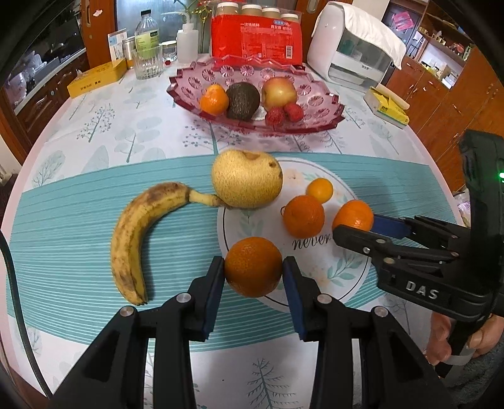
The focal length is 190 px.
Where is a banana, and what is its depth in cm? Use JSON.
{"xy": [163, 198], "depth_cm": 18.0}
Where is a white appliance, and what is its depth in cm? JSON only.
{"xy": [343, 60], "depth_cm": 37.9}
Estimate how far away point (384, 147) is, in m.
0.344
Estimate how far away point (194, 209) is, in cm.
20.8
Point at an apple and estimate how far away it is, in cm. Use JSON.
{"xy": [279, 91], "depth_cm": 26.4}
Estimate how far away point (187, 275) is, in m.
0.175
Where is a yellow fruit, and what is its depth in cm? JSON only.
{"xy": [247, 179], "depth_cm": 17.2}
